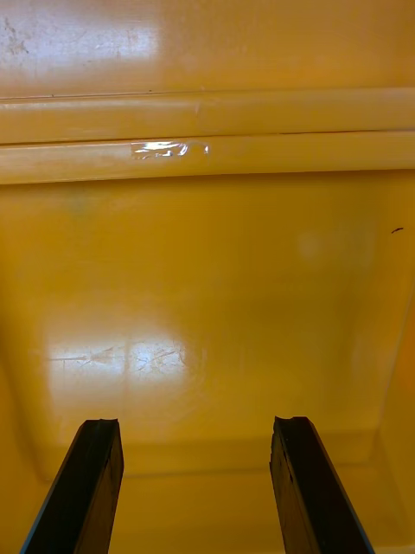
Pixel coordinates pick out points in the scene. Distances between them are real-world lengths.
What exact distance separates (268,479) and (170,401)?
12.0cm

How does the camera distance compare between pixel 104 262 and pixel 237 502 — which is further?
pixel 237 502

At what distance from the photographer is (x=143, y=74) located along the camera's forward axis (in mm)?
181

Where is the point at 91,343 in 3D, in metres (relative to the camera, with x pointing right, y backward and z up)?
(-0.078, -0.246, -0.054)

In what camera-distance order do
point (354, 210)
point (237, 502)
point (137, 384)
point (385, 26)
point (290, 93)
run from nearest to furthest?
point (290, 93) → point (385, 26) → point (354, 210) → point (137, 384) → point (237, 502)

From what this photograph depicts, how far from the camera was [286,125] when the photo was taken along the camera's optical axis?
133 millimetres

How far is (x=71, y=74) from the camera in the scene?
0.589ft

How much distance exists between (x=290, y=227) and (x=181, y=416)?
0.175 m

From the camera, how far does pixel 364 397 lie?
0.276 m

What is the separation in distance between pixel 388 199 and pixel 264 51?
11.6 centimetres

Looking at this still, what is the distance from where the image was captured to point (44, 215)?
208mm

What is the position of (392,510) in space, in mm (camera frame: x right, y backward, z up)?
(154, -269, -193)

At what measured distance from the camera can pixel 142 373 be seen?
25.8cm

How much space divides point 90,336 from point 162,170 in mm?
151

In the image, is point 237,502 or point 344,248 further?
point 237,502

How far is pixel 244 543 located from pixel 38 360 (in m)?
0.212

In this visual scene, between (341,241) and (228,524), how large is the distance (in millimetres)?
240

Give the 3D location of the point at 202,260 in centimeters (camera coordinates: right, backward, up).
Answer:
(0.2, -22.3, 0.6)

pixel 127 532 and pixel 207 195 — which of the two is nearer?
pixel 207 195

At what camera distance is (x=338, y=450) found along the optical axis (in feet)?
0.982

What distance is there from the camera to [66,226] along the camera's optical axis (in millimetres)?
211

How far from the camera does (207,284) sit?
0.757 feet

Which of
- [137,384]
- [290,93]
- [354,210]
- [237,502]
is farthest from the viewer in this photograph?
[237,502]
